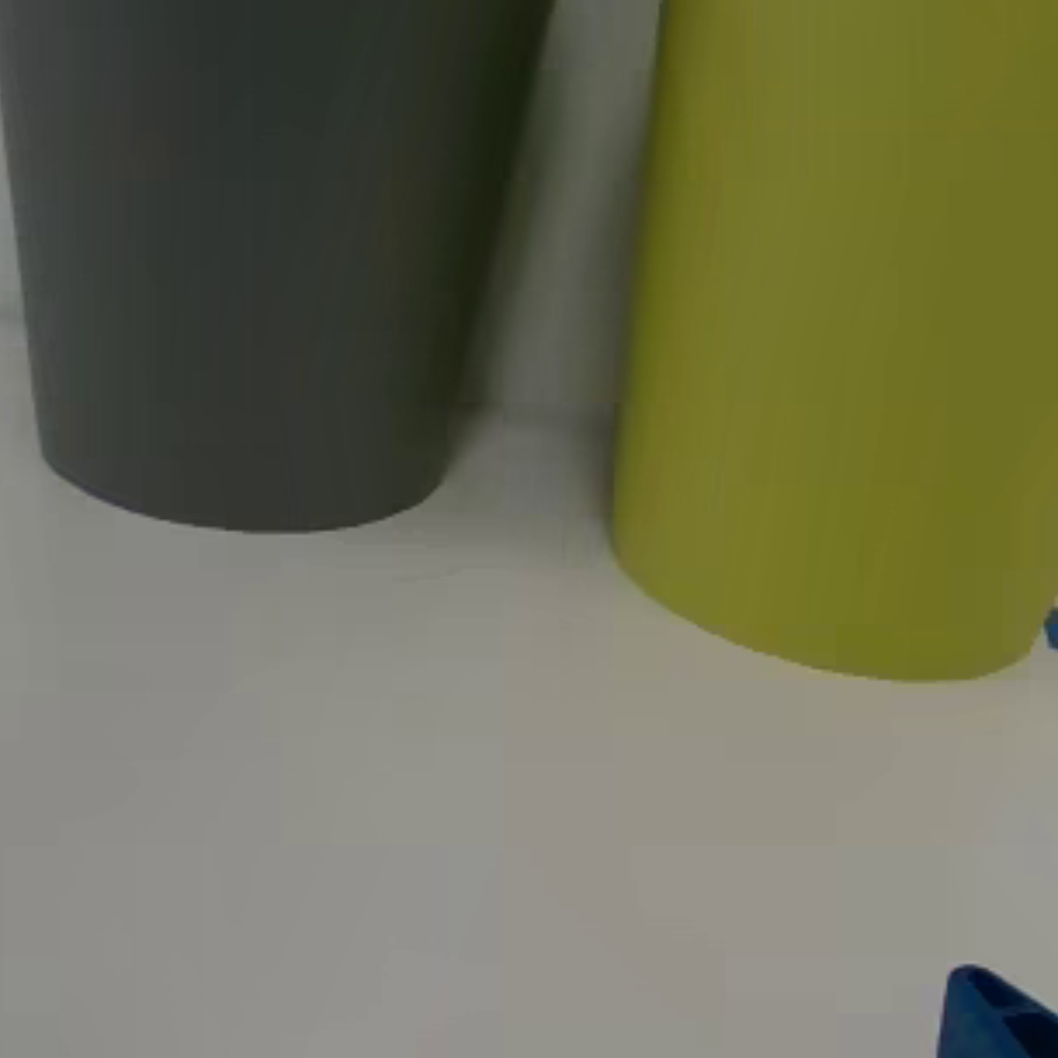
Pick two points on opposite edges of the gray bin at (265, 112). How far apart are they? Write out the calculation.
Actual size ≈ 16.6 cm
Opposite edges: (0, 102), (502, 191)
Apparent size = sqrt((502 - 0)^2 + (191 - 102)^2) = 510 px
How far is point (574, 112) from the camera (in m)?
0.54
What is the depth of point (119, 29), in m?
0.39
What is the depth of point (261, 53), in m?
0.39
